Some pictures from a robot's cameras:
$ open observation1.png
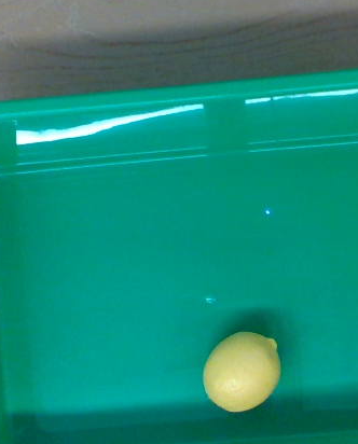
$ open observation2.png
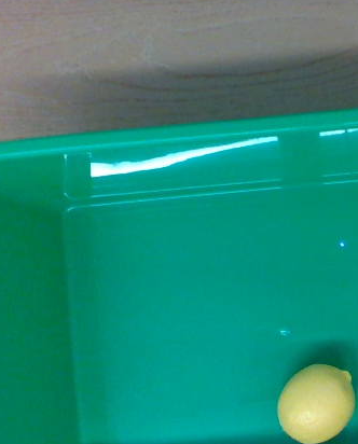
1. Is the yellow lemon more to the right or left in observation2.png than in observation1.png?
right
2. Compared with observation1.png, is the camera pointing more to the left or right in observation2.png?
left
